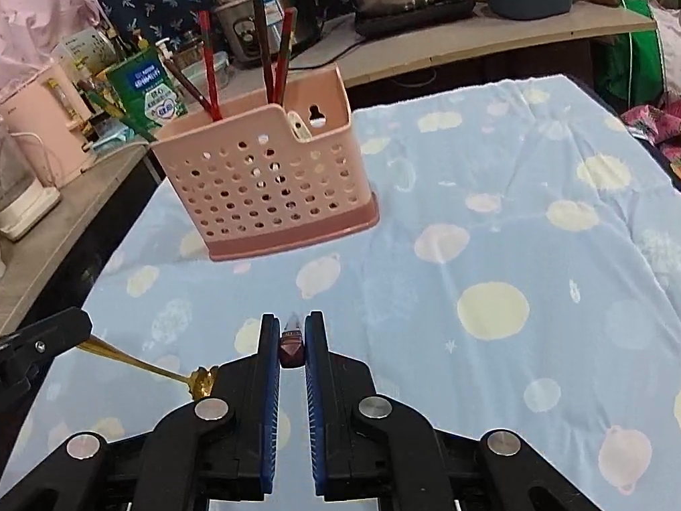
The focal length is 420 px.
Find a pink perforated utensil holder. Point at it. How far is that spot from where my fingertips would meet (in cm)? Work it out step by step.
Where the fingertips would meet: pixel (296, 339), depth ≈ 12.9 cm
Pink perforated utensil holder: pixel (258, 190), depth ≈ 38.0 cm
Ahead = object depth − fingertip depth = 38.0 − 12.9 = 25.1 cm
Right of the fingertips ≈ -3.3 cm
Down from the fingertips ≈ -6.8 cm
Straight-line distance = √(ahead² + right² + down²) = √(25.1² + (-3.3)² + (-6.8)²) = 26.2 cm
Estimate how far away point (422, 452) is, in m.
0.063
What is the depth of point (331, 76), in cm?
36.8
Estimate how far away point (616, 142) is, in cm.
34.1
